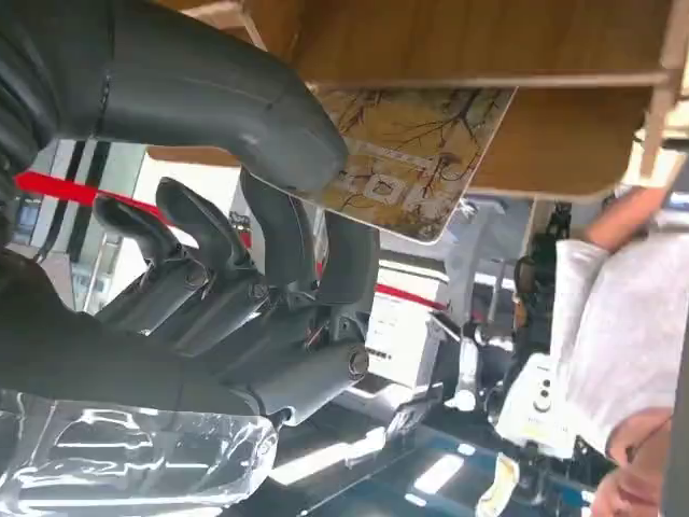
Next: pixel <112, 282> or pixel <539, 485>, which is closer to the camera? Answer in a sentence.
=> Comparing pixel <112, 282> with pixel <539, 485>, the nearer to the camera is pixel <539, 485>.
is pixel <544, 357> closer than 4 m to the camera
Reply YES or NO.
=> YES.
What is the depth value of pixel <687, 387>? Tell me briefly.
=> The camera depth at pixel <687, 387> is 0.20 m.
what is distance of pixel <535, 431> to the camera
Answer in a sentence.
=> From where the picture was taken, pixel <535, 431> is about 1.81 m away.
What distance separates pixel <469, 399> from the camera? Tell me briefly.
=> Judging by eye, pixel <469, 399> is 1.96 m from the camera.
